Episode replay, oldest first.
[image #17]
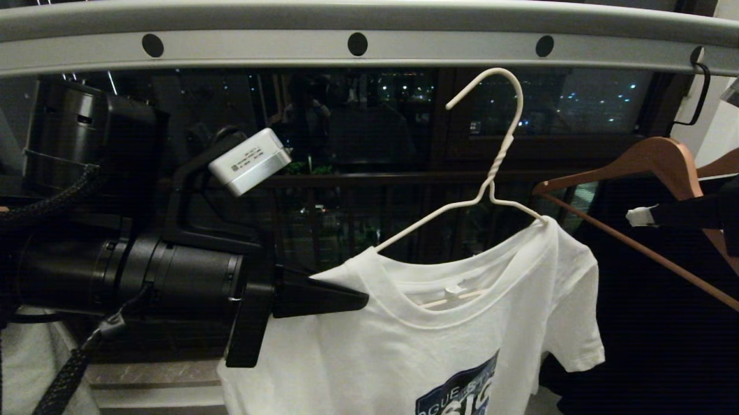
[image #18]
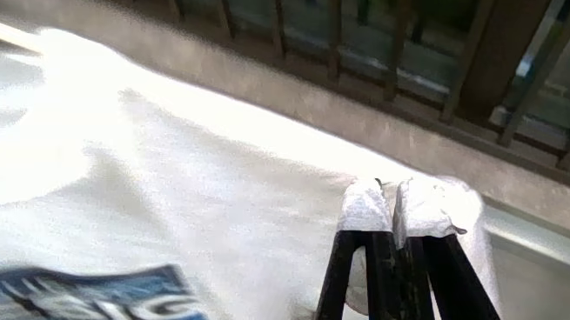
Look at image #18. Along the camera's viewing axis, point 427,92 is 1.1 m out.
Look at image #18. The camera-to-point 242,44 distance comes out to 1.4 m.
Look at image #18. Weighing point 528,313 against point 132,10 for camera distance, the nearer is point 528,313.
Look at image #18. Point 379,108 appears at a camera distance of 1.2 m.
